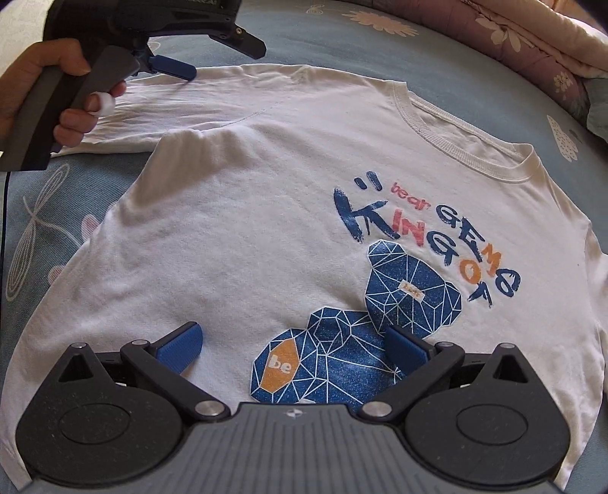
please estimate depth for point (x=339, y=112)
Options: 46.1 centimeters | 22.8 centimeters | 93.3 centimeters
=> 22.8 centimeters
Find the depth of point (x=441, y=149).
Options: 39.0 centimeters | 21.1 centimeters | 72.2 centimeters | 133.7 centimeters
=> 21.1 centimeters
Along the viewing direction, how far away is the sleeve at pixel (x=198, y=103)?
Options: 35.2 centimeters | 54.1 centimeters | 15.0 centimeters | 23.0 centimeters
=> 23.0 centimeters
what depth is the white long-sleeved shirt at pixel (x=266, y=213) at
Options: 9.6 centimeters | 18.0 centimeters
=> 18.0 centimeters
